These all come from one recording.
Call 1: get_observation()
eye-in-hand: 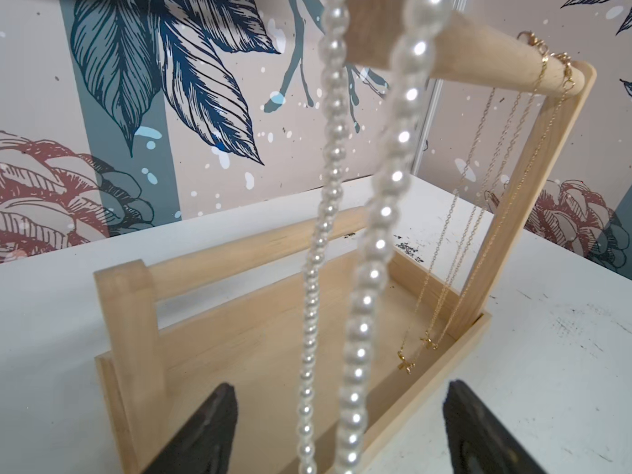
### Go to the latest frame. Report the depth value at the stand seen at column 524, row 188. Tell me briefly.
Depth: 23.4 centimetres.

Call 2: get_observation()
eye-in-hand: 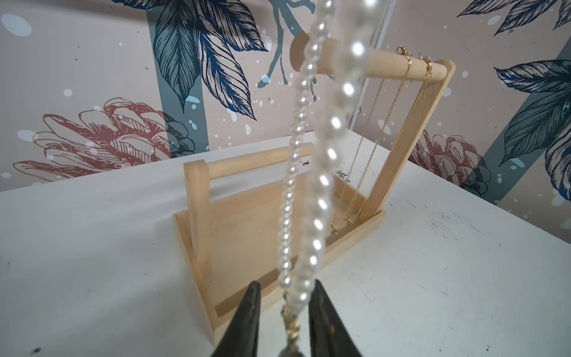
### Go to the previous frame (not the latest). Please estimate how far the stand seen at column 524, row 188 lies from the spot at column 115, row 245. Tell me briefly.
roughly 42.5 centimetres

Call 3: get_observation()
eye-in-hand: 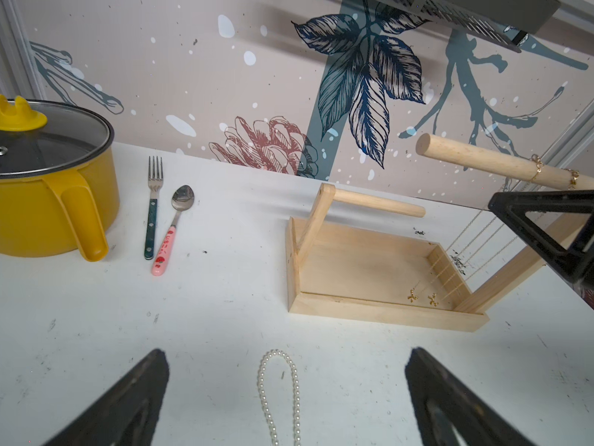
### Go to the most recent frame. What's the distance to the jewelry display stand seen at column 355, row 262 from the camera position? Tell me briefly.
I'd estimate 44.7 centimetres.

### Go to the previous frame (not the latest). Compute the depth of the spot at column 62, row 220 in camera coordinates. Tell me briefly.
Close to 27.4 centimetres.

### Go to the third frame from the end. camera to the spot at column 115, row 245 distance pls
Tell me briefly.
It's 37.5 centimetres away.

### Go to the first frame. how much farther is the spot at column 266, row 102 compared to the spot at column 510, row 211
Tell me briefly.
23.3 centimetres more distance.

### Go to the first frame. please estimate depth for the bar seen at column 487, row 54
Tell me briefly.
Looks like 9.3 centimetres.

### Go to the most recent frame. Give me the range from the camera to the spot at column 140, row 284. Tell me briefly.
Around 30.9 centimetres.

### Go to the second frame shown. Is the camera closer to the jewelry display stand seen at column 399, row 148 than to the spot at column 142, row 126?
yes

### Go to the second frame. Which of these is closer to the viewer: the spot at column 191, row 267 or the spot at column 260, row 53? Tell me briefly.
The closer one is the spot at column 191, row 267.

